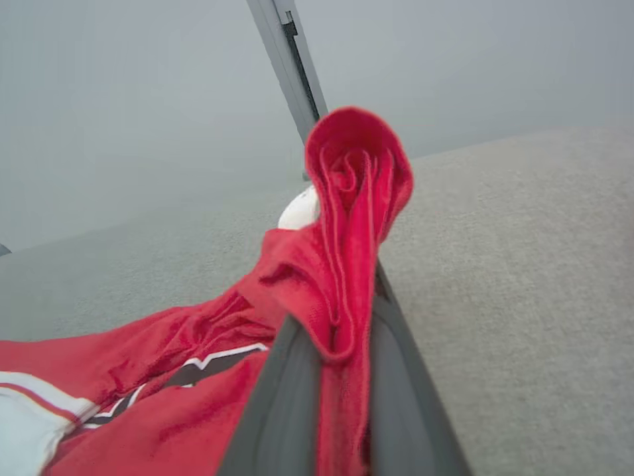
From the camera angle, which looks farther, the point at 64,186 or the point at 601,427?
the point at 64,186

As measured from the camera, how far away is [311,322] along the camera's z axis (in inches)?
2.95

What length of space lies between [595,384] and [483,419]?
2.03 inches

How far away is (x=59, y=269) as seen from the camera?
0.397m

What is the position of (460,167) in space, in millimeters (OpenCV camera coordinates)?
(135, -67, 293)

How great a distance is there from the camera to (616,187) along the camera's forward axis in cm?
20.7

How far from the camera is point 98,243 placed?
42.1 centimetres

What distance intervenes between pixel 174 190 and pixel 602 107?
858 mm

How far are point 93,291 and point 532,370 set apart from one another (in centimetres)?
35.6

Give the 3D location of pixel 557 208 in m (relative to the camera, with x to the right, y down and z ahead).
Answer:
(0.167, -0.021, 0.209)

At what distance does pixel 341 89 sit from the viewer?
1.857 feet

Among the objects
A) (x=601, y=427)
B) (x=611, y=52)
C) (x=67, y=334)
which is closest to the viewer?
(x=601, y=427)

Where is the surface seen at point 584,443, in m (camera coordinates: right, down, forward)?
(0.105, 0.081, 0.114)

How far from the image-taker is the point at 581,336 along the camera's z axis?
142mm

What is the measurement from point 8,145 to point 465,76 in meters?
0.950

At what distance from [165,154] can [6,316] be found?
433 millimetres

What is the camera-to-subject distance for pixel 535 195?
22.6cm

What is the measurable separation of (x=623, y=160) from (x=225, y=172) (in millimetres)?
650

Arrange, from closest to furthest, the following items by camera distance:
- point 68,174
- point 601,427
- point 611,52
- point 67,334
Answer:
1. point 601,427
2. point 67,334
3. point 611,52
4. point 68,174

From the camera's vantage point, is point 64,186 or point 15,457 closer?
point 15,457

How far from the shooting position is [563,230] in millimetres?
192

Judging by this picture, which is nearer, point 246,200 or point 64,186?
point 246,200

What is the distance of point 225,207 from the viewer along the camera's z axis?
0.384 metres
